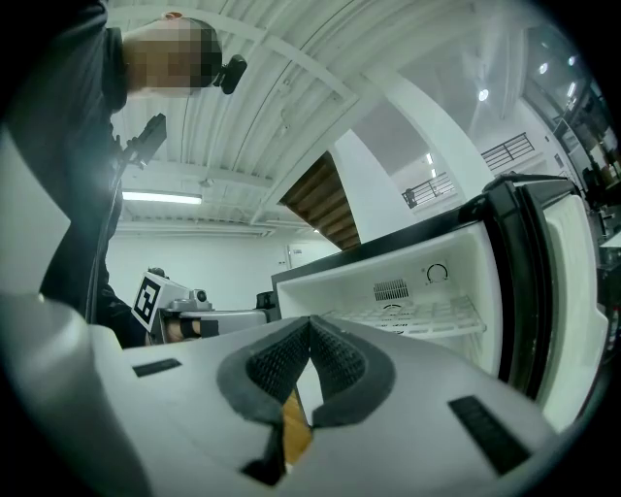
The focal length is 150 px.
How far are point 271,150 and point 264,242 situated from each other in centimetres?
235.4

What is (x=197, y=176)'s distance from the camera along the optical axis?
5.078ft

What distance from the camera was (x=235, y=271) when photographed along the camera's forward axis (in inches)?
118.12

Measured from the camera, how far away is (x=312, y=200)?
2633mm

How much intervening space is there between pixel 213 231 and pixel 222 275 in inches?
36.39

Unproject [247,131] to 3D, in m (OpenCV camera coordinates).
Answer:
(-0.716, -1.349, 1.371)

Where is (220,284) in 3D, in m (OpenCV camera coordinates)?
(-1.831, 0.764, 2.717)

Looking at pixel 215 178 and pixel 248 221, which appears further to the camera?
pixel 248 221

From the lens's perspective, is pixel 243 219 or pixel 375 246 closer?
pixel 375 246

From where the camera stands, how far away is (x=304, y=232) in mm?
4470

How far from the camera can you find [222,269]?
2842 millimetres

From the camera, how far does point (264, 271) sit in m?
3.44

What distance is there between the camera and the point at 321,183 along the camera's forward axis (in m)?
2.29

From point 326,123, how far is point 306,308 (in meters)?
1.77

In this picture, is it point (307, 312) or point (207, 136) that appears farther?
point (207, 136)

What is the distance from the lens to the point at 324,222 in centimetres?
293.7

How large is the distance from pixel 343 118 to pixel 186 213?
3110mm

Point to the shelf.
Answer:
(417, 315)
